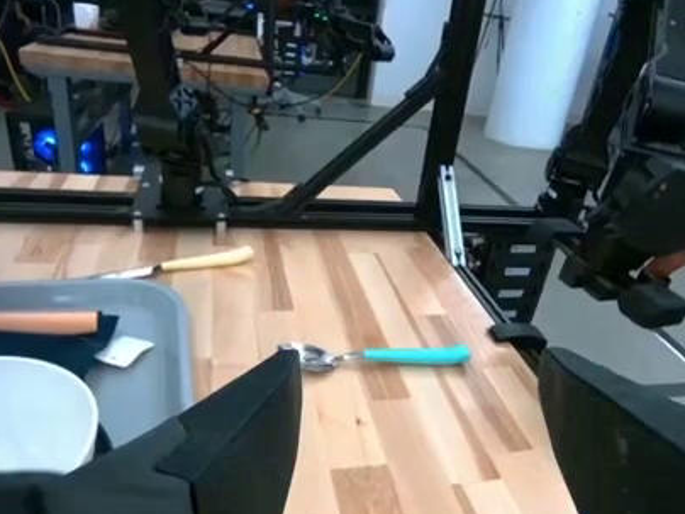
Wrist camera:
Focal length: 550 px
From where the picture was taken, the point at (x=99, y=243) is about 69 centimetres away.
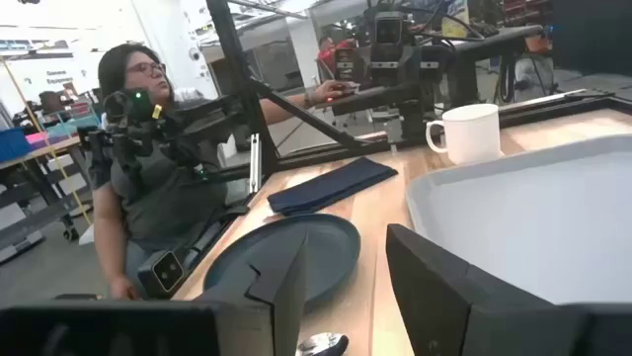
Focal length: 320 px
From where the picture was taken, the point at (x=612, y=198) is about 37 centimetres away.
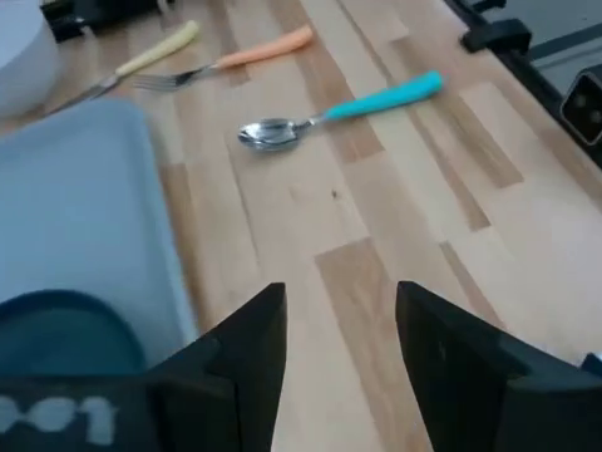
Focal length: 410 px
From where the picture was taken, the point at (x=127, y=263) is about 34 centimetres away.
